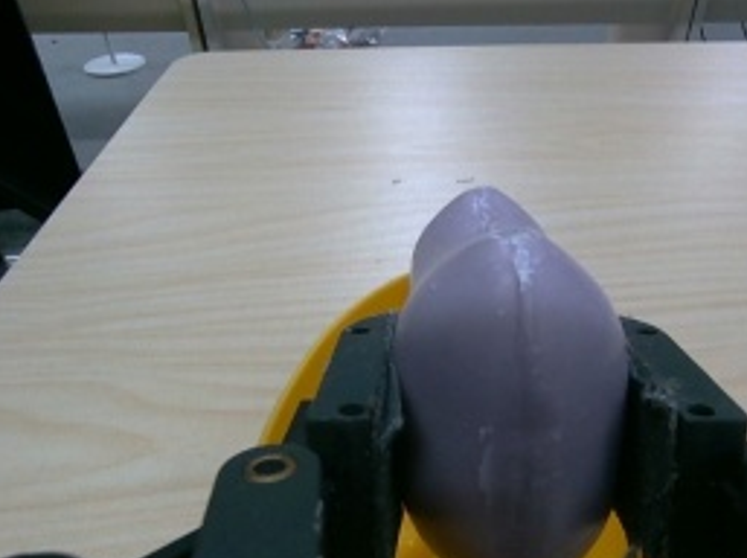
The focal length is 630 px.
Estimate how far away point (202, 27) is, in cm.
170.0
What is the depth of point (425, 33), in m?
1.722
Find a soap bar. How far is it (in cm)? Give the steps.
Position in the image: (510, 347)
Edge pixels: (405, 396), (623, 396)
Size in the image = 623 − 405 = 218 px
Real size ≈ 2.8 cm
Distance = focal length × real size / size in the image = 630 × 2.8 / 218 = 8.1 cm
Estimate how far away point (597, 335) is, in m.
0.079
